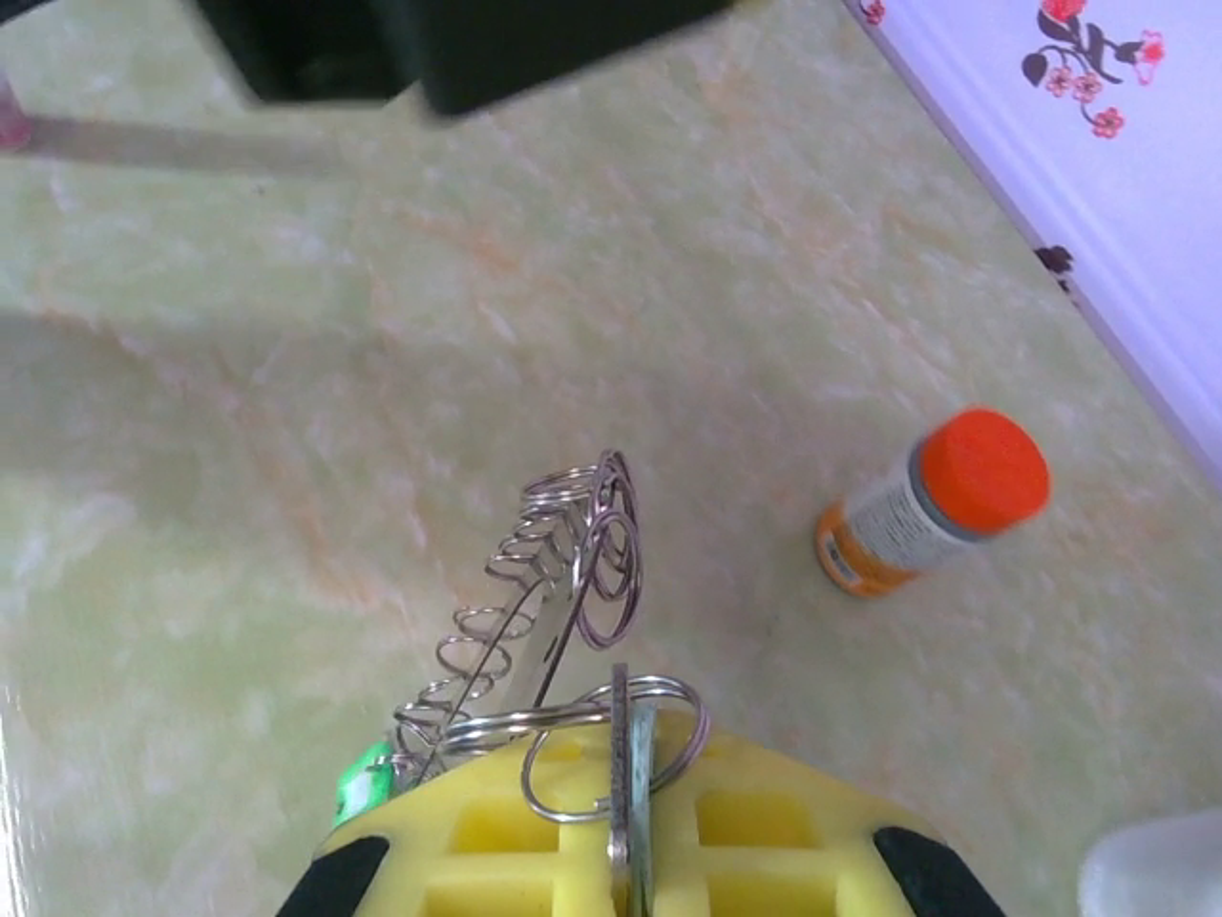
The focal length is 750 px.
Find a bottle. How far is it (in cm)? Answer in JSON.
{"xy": [974, 478], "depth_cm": 29.8}
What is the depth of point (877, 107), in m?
0.597
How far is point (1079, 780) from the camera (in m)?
0.374
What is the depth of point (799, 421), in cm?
42.6
